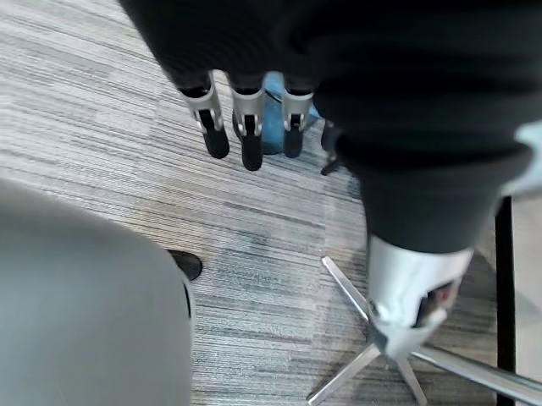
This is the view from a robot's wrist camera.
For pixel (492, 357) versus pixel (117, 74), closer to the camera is pixel (117, 74).
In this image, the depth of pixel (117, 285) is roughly 0.14 meters.
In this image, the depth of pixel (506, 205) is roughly 0.85 meters.
